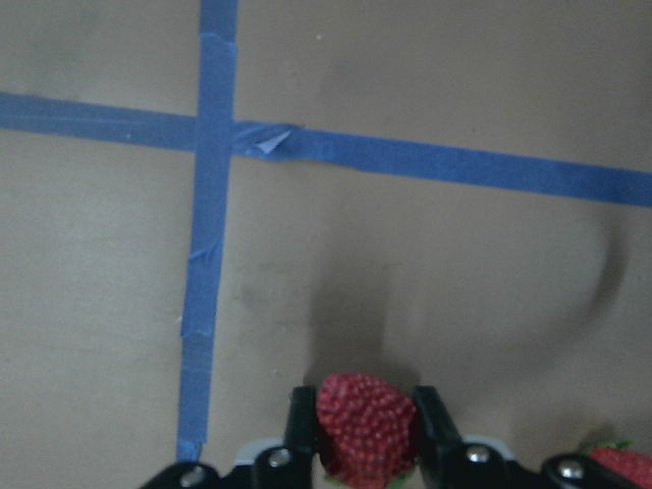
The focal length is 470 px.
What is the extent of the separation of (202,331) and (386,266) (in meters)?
0.06

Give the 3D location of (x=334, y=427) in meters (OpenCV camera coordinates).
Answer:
(0.002, 0.051, 0.132)

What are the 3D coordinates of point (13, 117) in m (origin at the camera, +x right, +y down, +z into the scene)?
(-0.090, -0.037, 0.135)

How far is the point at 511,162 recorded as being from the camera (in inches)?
5.38

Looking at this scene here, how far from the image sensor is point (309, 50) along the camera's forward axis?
5.11 inches

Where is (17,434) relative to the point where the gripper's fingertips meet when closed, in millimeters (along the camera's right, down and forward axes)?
(-118, 7, 0)

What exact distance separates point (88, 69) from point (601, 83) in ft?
0.47

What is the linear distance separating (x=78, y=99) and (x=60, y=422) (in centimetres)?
10.6

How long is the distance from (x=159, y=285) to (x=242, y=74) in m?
0.07

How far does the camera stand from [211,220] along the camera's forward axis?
5.58 inches

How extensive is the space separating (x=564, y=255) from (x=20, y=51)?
0.17 metres

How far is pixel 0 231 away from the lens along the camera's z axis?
0.14 m

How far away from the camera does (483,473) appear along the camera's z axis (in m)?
0.10

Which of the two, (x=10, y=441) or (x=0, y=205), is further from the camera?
(x=10, y=441)

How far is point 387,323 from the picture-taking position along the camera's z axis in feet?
0.49

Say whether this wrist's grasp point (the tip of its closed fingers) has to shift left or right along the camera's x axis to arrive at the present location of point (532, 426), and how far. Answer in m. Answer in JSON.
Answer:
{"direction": "right", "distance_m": 0.056}

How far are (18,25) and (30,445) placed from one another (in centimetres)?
13.5

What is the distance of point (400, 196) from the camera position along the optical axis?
13.9 centimetres

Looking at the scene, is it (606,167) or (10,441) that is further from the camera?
(10,441)

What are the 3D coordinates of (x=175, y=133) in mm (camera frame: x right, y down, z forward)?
(-43, -32, 136)

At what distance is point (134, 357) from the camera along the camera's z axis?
0.15 meters

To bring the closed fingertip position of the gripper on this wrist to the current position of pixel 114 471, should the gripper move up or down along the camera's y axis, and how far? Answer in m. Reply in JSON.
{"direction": "down", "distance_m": 0.021}

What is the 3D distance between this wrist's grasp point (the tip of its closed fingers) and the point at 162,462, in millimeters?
71

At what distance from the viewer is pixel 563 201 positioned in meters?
0.14
